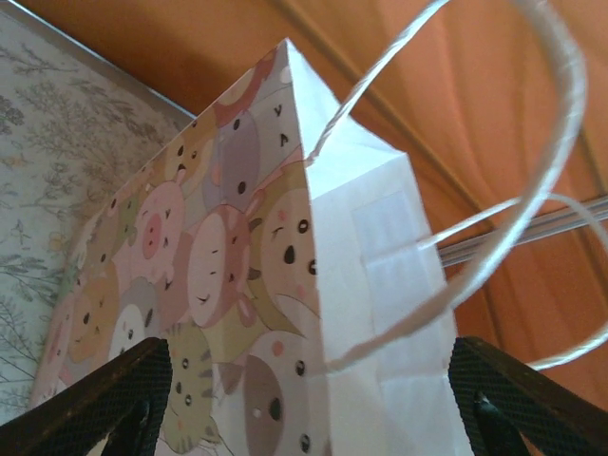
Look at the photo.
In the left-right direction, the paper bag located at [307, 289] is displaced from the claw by 1 millimeter to the left.
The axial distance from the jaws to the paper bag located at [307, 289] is 25 millimeters.
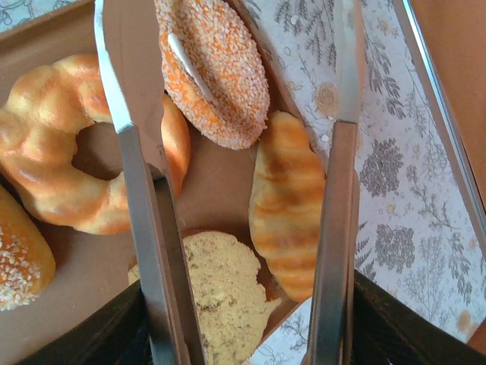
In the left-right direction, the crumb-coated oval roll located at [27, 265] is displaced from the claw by 112 millimeters to the left.
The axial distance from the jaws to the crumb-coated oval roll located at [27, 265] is 42 millimeters.
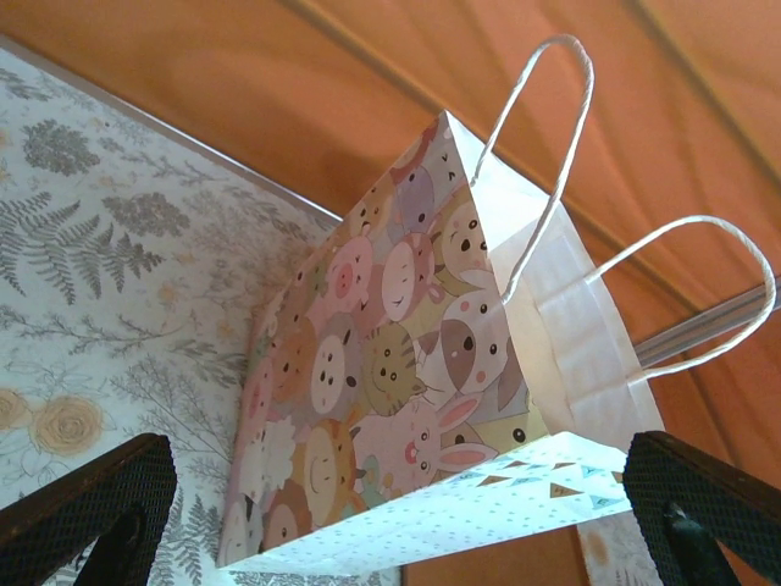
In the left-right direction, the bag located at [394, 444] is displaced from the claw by 1 millimeter to the left.
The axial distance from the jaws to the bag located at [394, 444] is 100 millimeters.
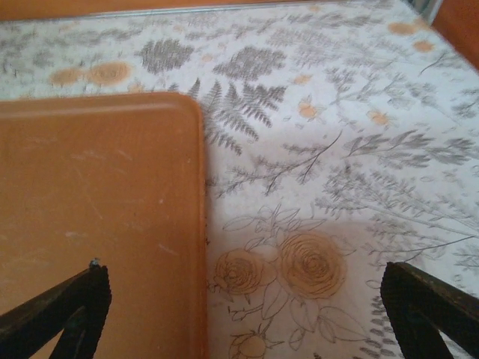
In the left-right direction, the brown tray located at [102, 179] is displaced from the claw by 96 millimeters to the left.
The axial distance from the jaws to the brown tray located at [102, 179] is 105 millimeters.
